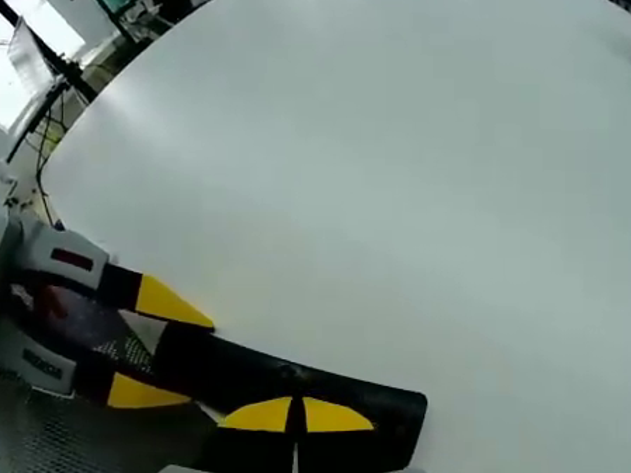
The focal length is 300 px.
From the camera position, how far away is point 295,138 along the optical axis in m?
0.220

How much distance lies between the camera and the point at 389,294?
0.485 ft

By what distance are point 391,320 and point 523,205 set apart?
0.107 m

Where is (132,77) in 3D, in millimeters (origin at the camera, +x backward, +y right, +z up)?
(-491, -389, 359)

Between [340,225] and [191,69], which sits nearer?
[340,225]

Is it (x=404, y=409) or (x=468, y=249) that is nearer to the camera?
(x=404, y=409)

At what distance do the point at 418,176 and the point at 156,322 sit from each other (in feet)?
0.653

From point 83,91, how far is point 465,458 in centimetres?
107.6

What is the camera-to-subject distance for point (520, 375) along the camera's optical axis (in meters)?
0.108

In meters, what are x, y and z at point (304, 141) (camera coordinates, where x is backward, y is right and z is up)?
(-0.216, -0.008, 0.072)

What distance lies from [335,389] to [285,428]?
0.161 ft

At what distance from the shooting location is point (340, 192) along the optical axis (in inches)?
7.27

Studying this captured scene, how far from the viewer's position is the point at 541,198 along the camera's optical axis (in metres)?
0.144

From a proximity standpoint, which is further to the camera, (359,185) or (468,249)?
(359,185)

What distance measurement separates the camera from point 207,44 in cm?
41.0

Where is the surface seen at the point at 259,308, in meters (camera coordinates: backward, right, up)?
(-0.165, -0.032, -0.041)

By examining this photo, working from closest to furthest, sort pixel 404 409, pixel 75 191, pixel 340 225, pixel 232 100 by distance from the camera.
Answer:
1. pixel 404 409
2. pixel 340 225
3. pixel 232 100
4. pixel 75 191

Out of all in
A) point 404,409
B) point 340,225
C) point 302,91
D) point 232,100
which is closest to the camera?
point 404,409

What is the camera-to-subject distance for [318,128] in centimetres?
21.9

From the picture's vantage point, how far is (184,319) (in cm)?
15.6

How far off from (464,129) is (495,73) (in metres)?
0.092

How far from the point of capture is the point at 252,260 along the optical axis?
7.12 inches

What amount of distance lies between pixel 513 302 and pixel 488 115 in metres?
0.138
